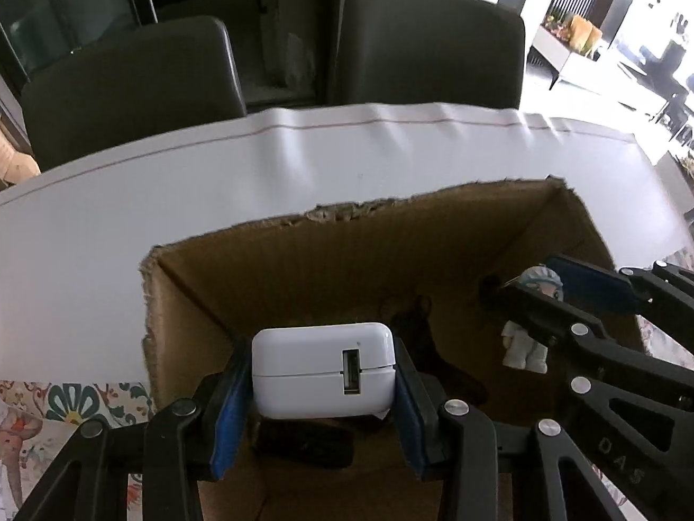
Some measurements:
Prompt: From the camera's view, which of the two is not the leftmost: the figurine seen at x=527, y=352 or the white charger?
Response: the figurine

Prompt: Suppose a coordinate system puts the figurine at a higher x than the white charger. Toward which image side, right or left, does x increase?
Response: right

